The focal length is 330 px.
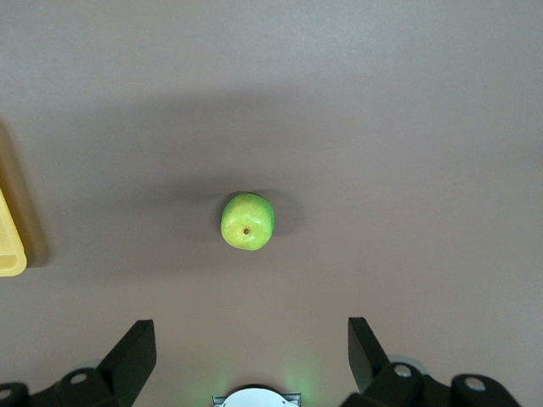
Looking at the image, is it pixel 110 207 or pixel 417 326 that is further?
pixel 417 326

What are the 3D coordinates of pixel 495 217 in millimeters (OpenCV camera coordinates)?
(357, 20, 522)

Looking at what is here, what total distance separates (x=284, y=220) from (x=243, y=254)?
92 millimetres

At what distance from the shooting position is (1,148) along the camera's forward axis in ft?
1.576

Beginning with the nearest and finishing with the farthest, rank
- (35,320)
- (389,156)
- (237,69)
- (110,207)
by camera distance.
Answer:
(237,69) < (389,156) < (110,207) < (35,320)

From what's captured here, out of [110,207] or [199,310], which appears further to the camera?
[199,310]

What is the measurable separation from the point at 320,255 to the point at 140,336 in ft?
1.448

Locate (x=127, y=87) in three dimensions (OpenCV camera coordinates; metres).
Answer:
(-0.200, -0.161, 0.447)

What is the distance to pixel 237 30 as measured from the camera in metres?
0.418

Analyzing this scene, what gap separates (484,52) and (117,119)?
1.659 feet

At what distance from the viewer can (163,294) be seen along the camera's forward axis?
1.920ft

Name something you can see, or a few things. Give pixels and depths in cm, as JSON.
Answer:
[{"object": "tray", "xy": [10, 246], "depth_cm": 54.1}, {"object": "apple", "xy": [248, 220], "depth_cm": 45.6}]

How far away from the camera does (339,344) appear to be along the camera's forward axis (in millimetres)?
631

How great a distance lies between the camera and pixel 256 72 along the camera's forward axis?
43.9 cm

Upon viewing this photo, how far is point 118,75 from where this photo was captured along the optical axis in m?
0.440

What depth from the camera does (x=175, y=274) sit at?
22.35 inches

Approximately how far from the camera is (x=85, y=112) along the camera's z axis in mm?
460

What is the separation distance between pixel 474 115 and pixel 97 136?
541mm
